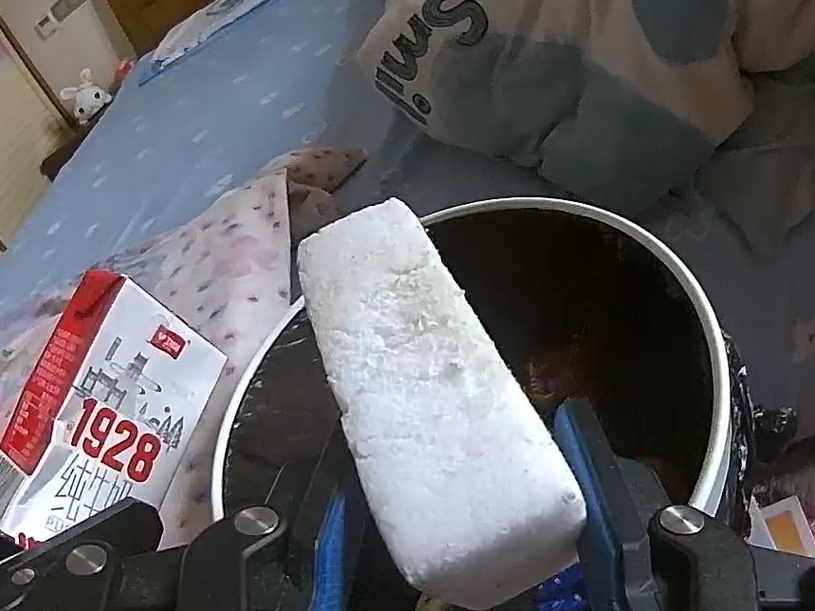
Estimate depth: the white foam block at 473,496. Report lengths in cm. 7.9 centimetres from the camera.
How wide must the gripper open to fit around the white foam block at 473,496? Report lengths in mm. It's about 28 millimetres across.
